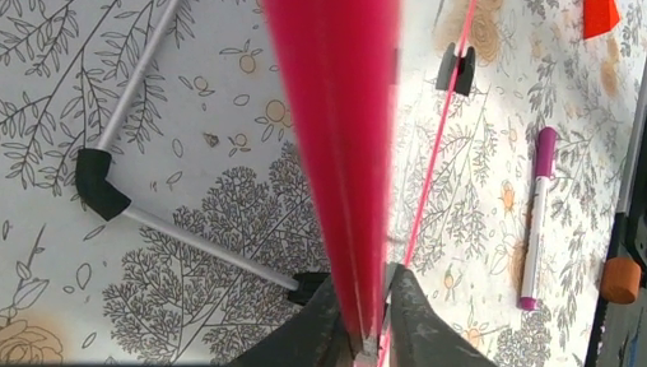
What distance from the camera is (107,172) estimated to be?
203mm

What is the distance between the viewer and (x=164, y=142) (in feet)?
0.726

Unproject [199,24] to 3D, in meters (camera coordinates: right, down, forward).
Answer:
(-0.052, -0.067, 0.239)

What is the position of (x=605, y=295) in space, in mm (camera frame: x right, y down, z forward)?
(240, 95, 441)

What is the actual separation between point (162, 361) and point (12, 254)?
0.209 ft

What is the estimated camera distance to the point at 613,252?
46.6 cm

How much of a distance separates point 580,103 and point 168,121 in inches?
15.06

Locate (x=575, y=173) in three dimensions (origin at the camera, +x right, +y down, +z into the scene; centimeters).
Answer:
(21.2, -0.8, 44.5)

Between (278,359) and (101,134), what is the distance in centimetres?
15.1

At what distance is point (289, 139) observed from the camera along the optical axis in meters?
0.260

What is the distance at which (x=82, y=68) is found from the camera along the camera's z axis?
0.206 m

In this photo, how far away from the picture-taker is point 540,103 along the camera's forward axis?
0.421m

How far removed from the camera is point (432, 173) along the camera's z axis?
0.323 m

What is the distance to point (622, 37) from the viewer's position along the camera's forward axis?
0.559 metres

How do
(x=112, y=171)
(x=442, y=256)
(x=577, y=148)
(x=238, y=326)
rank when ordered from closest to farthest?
(x=112, y=171) < (x=238, y=326) < (x=442, y=256) < (x=577, y=148)

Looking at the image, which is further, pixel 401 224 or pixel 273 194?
pixel 401 224

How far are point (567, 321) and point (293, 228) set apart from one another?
0.868 feet

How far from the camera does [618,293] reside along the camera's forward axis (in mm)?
435

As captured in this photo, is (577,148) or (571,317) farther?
(577,148)

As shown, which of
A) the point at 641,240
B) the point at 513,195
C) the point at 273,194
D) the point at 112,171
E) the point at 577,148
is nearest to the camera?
the point at 112,171

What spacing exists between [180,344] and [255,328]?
0.109 ft

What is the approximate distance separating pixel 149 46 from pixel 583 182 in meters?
0.374
